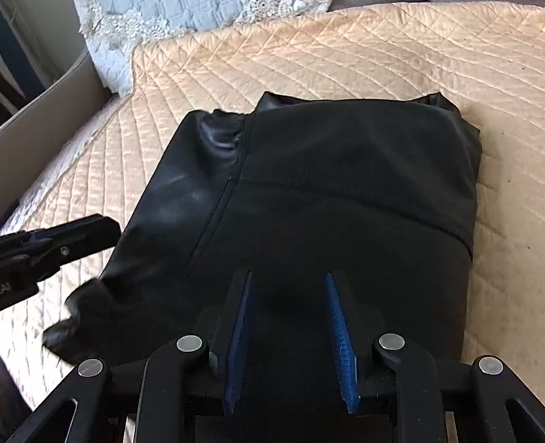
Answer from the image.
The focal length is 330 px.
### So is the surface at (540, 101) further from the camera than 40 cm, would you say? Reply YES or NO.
NO

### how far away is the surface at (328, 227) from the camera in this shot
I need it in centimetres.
roughly 13.3 cm

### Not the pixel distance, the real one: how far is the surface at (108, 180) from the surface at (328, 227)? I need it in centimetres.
roughly 33.2 cm

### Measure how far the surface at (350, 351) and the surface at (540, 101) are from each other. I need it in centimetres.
roughly 31.1 cm

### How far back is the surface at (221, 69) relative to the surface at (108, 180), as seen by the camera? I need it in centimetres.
roughly 9.5 cm

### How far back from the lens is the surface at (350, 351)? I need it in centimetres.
roughly 7.2 cm

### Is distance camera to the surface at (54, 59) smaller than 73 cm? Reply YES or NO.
NO

